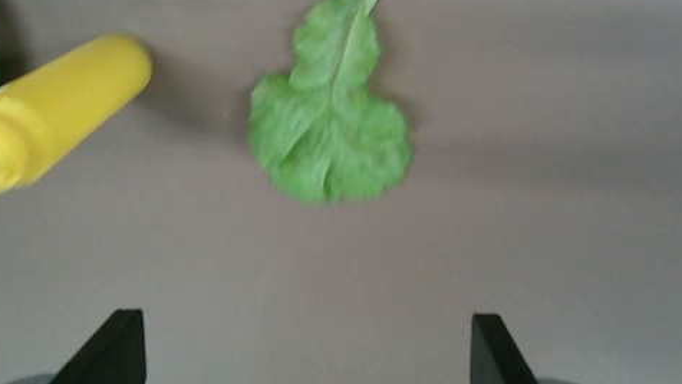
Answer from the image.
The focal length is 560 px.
If some code reports x(the yellow squeeze bottle at (16, 131)) > x(the leaf) for this photo, which way across the image, left or right, does its x-axis run?
Answer: Left.
To shift the view from the yellow squeeze bottle at (16, 131) toward the leaf, should the camera pan left or right?
Answer: Right.
Would a camera move just long enough to touch the leaf be too short to touch the yellow squeeze bottle at (16, 131)?
Answer: No.
With +z pointing forward from the camera, does the yellow squeeze bottle at (16, 131) have the greater z coordinate compared with the leaf?
Answer: No.
